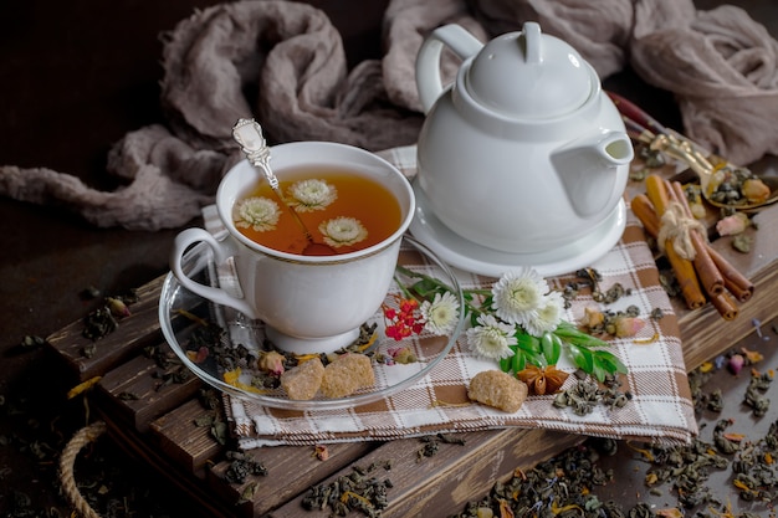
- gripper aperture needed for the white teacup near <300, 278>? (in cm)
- 10.2 cm wide.
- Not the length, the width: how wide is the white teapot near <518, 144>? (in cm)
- Just about 14.3 cm.
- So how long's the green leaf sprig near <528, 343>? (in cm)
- That's around 12.6 cm.
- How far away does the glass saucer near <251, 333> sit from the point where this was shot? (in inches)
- Estimated at 32.5 in.
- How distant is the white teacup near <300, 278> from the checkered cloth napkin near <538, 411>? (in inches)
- I get 5.5 in.
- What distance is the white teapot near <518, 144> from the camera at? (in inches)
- 32.6 in, roughly.
